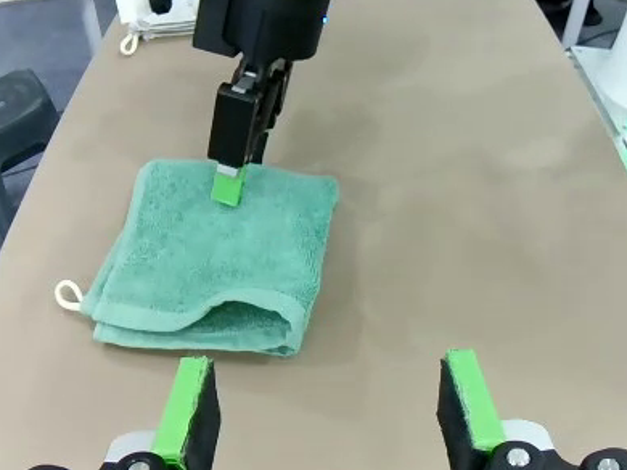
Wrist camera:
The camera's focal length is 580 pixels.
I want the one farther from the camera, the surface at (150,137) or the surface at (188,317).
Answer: surface at (150,137)
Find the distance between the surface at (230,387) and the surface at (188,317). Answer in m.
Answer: 0.060
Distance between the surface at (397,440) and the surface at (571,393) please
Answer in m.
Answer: 0.134
